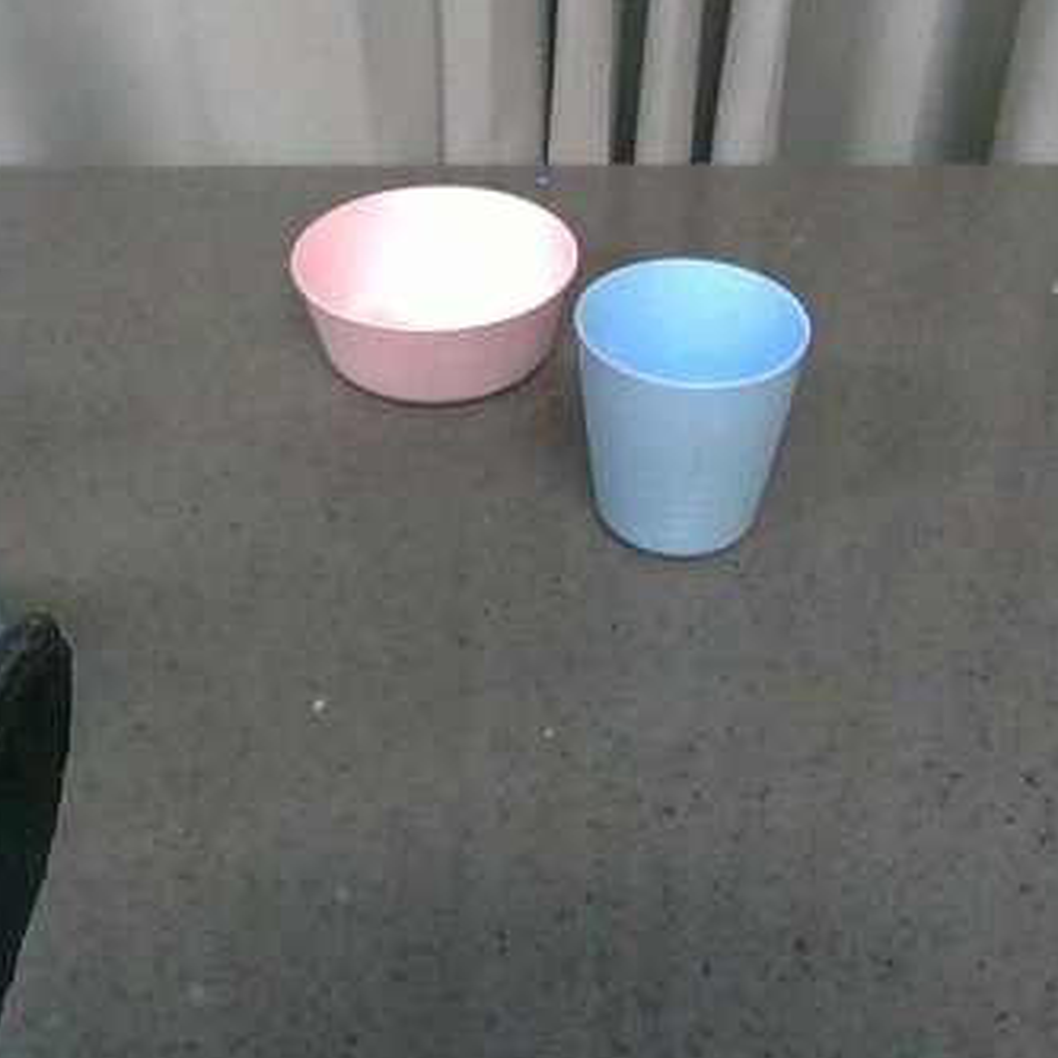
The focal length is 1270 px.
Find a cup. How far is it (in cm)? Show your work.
Location: (693, 345)
Edges: (691, 259), (691, 556)
Size in pixels = 556 − 259 = 297 px
True size ≈ 10.5 cm
Depth = focal length × true size / size in pixels = 1270 × 10.5 / 297 = 44.9 cm
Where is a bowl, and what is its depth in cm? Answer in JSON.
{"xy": [431, 282], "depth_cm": 59.1}
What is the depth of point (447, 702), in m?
0.391
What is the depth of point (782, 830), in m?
0.351
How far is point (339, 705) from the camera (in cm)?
39.0
